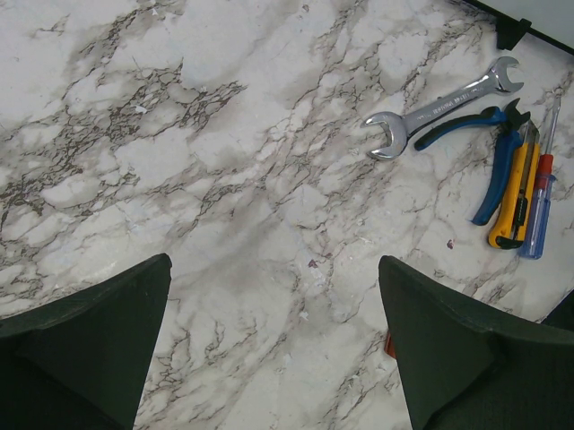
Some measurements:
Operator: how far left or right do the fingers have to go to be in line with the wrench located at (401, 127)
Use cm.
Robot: right 11.7 centimeters
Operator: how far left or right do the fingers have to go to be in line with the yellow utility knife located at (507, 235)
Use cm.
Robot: right 23.4 centimeters
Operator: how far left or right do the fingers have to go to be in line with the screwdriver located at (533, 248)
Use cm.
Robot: right 26.9 centimeters
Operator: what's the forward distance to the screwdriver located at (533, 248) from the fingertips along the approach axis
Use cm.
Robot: 13.5 centimeters
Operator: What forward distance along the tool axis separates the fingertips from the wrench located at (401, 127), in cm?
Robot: 21.1 centimeters
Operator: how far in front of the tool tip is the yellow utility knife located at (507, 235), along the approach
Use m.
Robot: 0.140 meters
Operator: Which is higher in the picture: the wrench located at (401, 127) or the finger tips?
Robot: the wrench located at (401, 127)
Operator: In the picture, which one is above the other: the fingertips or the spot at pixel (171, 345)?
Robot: the fingertips
